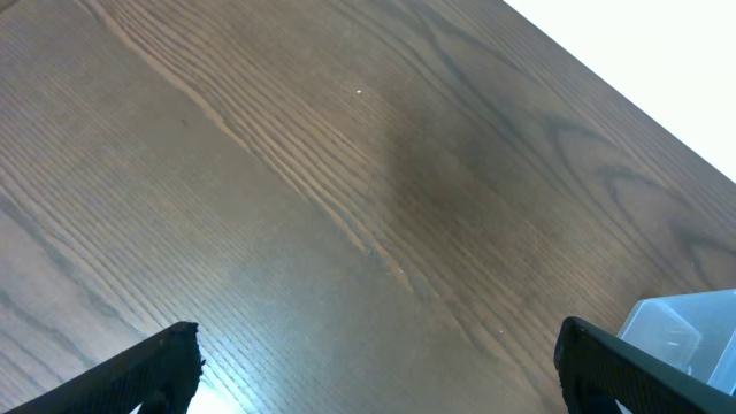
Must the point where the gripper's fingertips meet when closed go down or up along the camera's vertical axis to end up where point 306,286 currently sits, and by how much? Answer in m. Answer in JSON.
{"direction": "down", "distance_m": 0.042}

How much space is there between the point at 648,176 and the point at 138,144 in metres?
0.561

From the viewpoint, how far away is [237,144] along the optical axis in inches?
15.06

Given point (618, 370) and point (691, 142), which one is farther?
point (691, 142)

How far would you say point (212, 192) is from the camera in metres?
0.369

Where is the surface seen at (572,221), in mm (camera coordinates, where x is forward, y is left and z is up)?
(408, -221, -15)

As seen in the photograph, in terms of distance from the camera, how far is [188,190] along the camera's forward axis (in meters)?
0.366

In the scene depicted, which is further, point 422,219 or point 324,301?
point 422,219

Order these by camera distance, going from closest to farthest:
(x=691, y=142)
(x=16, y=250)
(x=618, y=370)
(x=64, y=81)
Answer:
(x=618, y=370) < (x=16, y=250) < (x=64, y=81) < (x=691, y=142)

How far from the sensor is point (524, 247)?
394 mm

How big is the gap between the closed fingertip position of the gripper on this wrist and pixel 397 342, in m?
0.281

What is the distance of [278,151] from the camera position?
0.386 metres

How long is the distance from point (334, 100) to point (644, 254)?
38.2cm

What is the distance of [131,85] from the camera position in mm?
383

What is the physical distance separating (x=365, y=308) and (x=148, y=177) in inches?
9.75

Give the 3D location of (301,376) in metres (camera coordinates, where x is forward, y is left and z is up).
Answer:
(0.341, 0.063, -0.155)

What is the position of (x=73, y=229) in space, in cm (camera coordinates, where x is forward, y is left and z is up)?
(34.6, 27.9, -2.0)

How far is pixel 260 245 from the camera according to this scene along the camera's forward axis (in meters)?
0.363

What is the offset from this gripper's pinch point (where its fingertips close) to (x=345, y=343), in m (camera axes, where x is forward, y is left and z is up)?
(0.257, 0.023, -0.094)

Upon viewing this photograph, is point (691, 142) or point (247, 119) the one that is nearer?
point (247, 119)

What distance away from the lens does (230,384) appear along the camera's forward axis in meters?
0.333

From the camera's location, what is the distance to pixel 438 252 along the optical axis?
38.2cm

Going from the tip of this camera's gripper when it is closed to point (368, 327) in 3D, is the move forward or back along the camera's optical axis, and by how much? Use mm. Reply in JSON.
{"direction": "forward", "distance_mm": 262}

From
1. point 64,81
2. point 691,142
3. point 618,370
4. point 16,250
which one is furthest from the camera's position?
point 691,142

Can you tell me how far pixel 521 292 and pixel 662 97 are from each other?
0.918ft

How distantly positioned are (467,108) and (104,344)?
0.429 metres

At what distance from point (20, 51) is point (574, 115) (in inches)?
23.77
